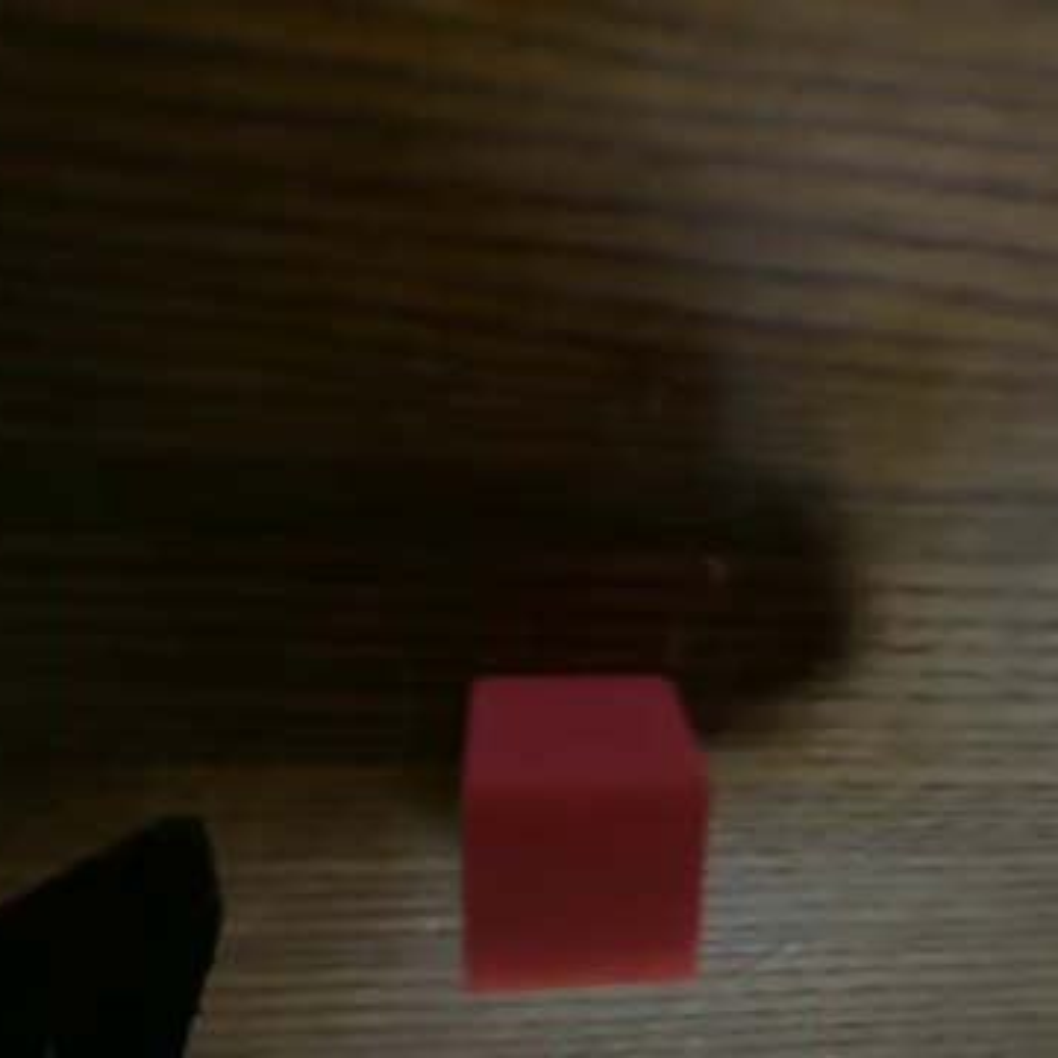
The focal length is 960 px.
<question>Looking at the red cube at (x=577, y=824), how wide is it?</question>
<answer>The estimated width of the red cube at (x=577, y=824) is 2.4 centimetres.</answer>
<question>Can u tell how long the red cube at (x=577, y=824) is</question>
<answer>The overall length of the red cube at (x=577, y=824) works out to 3.6 centimetres.</answer>
